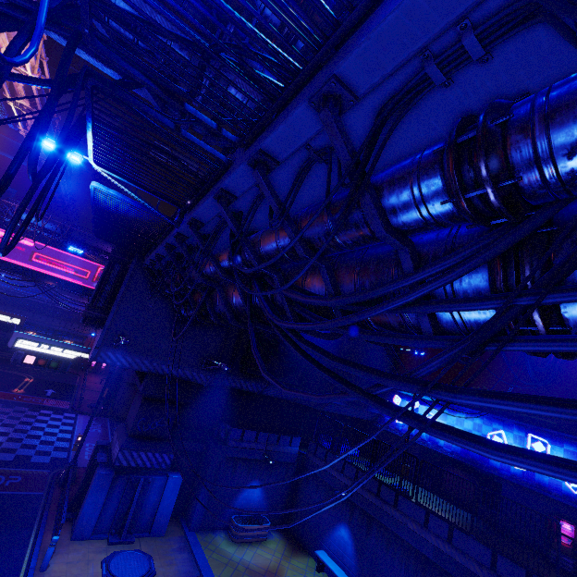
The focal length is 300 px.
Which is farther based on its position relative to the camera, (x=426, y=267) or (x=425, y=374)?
(x=426, y=267)

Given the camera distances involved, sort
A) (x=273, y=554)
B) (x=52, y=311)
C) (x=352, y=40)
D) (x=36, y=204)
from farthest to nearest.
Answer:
(x=52, y=311)
(x=273, y=554)
(x=36, y=204)
(x=352, y=40)

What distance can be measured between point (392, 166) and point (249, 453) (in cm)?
1804

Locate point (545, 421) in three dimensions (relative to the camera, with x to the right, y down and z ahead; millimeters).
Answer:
(13763, 7132, 15872)

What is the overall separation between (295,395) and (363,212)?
2935 mm

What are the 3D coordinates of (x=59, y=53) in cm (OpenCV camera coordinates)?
(-5131, -5268, 6651)

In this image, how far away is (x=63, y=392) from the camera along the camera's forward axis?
3374 cm

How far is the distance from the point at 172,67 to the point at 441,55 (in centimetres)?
527

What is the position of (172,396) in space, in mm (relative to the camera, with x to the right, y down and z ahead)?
(-6147, 5715, 15603)

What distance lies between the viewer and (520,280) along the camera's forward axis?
2.89 meters

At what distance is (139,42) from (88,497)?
16.8m

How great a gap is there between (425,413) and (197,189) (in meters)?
6.17

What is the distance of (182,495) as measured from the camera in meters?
16.6

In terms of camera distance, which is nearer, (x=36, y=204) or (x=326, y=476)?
(x=36, y=204)

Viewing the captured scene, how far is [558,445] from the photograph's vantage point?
47.9 feet

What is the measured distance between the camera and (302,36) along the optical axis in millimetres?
2879

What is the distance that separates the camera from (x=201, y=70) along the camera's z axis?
355cm

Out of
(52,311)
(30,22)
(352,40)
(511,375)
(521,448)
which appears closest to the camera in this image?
(521,448)

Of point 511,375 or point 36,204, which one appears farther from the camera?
point 511,375

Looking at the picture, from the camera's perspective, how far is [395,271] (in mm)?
4046

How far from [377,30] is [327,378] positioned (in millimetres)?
3789

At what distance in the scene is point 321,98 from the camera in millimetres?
2968

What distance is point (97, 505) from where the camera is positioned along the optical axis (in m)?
13.1
